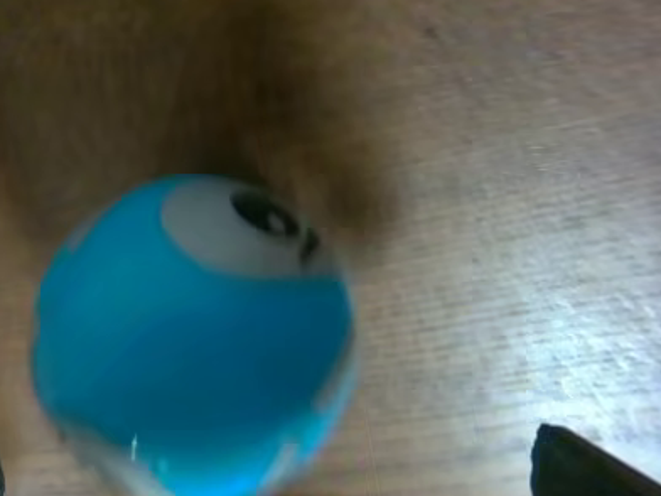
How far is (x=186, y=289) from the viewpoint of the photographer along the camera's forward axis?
0.074 meters

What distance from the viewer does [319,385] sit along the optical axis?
0.267ft

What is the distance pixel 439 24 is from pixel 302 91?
0.096 feet

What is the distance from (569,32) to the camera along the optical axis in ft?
0.374

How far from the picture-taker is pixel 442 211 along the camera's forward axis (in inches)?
4.96

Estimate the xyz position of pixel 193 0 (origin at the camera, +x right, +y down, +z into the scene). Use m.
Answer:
(-0.027, -0.049, 0.107)

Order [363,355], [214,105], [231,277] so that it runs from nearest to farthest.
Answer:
1. [231,277]
2. [214,105]
3. [363,355]

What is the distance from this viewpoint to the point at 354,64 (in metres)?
0.113

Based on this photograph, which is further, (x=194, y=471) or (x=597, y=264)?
(x=597, y=264)

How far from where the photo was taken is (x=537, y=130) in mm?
121

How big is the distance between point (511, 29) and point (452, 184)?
3.2 centimetres

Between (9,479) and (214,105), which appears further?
(9,479)

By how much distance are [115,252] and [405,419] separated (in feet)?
0.319

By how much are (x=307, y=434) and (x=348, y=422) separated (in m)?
0.066

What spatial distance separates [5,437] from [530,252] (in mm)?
147

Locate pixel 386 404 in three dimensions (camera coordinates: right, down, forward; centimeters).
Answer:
(1.4, 4.0, 14.4)

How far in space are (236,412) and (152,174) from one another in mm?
65

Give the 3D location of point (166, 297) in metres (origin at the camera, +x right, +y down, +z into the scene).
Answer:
(-0.023, 0.007, 0.073)

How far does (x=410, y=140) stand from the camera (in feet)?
0.393

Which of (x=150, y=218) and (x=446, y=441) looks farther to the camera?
(x=446, y=441)

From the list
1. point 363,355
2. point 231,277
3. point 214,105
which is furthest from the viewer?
point 363,355

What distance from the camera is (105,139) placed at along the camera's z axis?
0.379 ft

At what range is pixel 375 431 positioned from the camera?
0.483 feet
